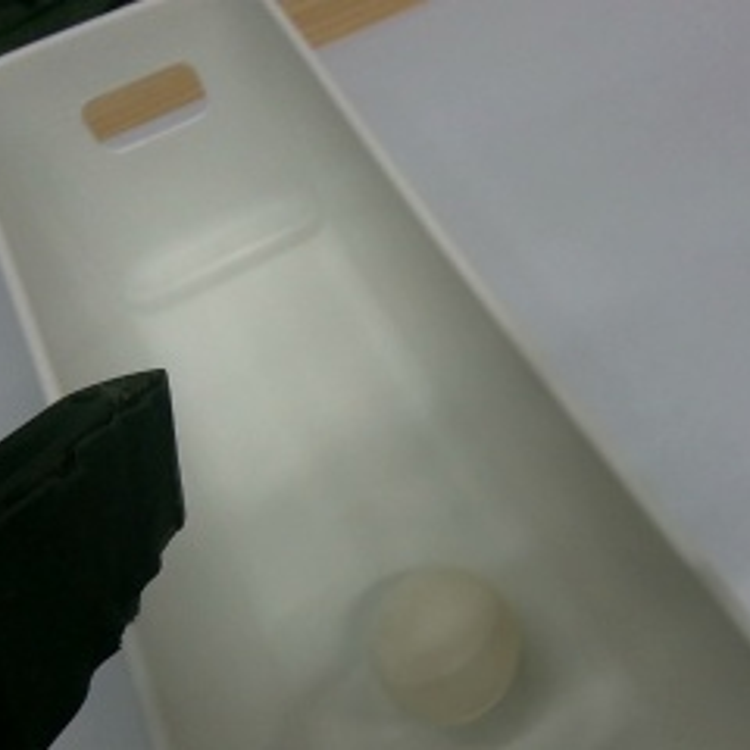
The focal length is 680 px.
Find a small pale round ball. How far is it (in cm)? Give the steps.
Position in the image: (445, 645)
Endpoints: (370, 646), (520, 646)
Size in the image = 520 - 370 = 150 px
Actual size ≈ 4.5 cm
Depth = focal length · actual size / size in the image = 680 · 4.5 / 150 = 20.4 cm
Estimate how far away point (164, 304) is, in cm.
26.8
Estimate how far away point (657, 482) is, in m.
0.223
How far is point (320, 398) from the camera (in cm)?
24.5
